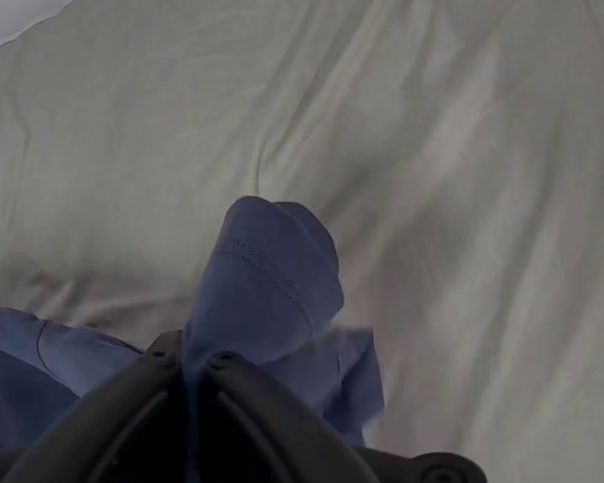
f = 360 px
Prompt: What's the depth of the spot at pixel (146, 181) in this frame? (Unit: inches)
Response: 14.2 inches.

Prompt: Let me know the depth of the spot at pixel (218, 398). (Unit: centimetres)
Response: 8.0 centimetres.

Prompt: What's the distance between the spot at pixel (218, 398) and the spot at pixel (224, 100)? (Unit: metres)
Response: 0.374 metres.

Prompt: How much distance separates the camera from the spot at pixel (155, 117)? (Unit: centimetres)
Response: 39.6 centimetres.

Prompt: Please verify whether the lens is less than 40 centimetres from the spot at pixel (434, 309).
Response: Yes.

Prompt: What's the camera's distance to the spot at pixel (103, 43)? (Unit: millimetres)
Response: 495 millimetres.

